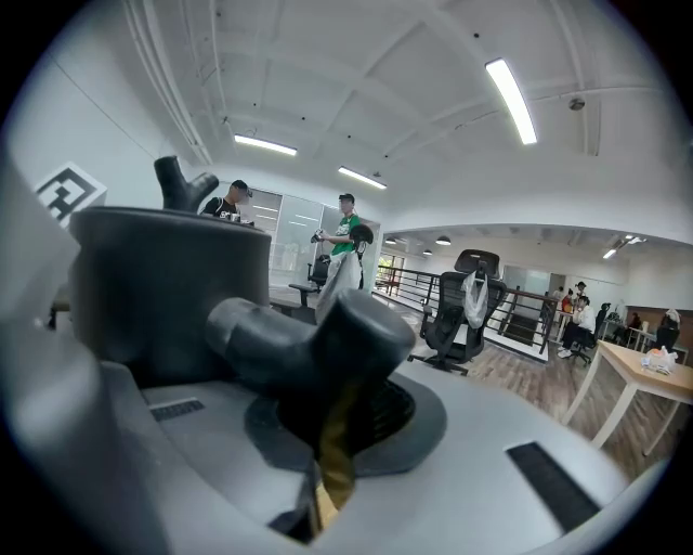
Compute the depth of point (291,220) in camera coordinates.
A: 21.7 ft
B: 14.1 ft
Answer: B: 14.1 ft
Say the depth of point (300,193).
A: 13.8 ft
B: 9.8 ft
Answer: A: 13.8 ft
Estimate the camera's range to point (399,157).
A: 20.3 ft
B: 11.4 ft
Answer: B: 11.4 ft
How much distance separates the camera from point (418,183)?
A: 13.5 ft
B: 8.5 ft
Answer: A: 13.5 ft
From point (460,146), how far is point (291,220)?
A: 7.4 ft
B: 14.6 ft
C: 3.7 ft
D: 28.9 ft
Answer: B: 14.6 ft
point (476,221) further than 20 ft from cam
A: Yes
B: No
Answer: B: No
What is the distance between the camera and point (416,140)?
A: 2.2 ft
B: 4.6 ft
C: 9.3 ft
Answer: C: 9.3 ft
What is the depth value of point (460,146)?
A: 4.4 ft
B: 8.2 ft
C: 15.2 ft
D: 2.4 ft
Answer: B: 8.2 ft
